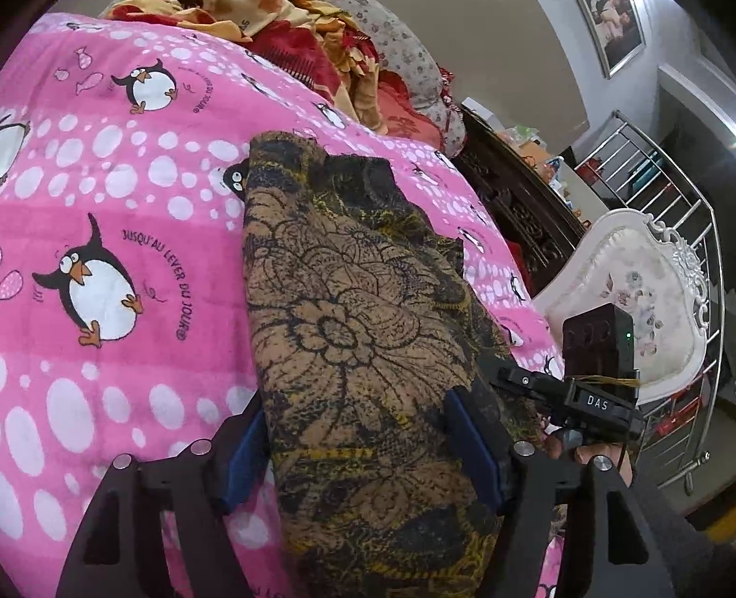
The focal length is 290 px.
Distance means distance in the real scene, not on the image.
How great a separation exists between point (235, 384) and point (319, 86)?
0.674 metres

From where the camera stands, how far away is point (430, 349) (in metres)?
0.130

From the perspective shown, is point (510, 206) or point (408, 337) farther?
point (510, 206)

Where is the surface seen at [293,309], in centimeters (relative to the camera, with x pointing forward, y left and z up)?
(10.5, 2.7, -0.4)

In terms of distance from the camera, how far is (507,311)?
0.361 meters

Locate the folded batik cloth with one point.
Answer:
(364, 355)

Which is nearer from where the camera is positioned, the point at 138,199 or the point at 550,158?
the point at 138,199

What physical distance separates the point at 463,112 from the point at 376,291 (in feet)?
4.805

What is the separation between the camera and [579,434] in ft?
0.511

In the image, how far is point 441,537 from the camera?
81mm

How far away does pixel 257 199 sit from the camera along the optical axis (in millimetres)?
123

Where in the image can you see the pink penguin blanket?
(102, 222)

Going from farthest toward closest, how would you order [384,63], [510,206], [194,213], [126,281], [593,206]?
[593,206] → [510,206] → [384,63] → [194,213] → [126,281]

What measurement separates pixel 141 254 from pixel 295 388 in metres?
0.086

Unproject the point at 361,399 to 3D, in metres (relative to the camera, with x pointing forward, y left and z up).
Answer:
(0.096, 0.002, -0.034)

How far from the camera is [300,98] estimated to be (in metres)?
0.269

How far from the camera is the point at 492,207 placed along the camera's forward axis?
1.118 metres

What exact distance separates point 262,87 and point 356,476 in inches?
11.45

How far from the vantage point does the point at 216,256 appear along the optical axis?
0.387 feet
